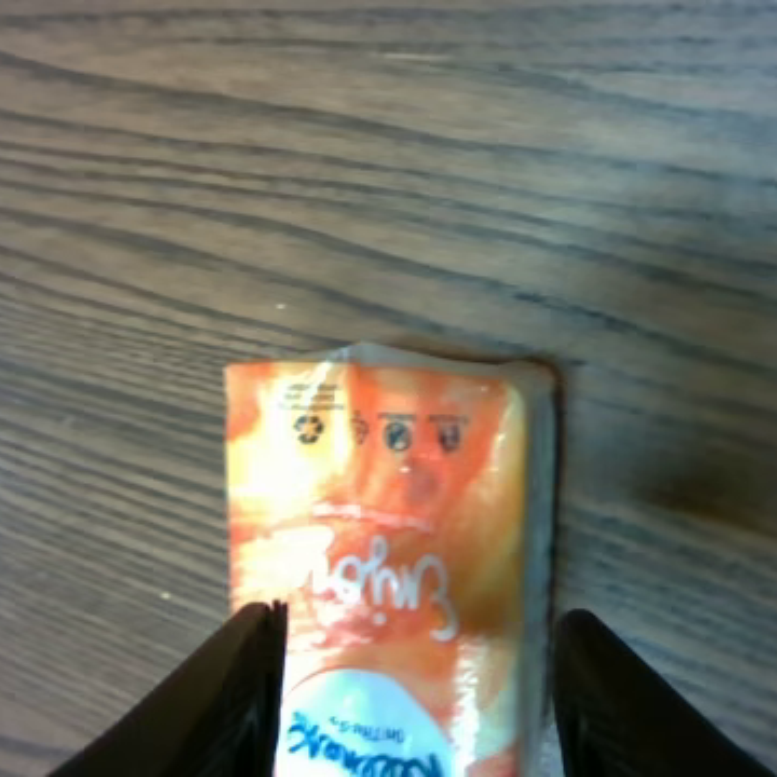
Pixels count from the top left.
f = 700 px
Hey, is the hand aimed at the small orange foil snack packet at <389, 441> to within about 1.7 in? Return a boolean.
True
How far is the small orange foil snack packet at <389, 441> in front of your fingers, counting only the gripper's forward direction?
About 0.8 in
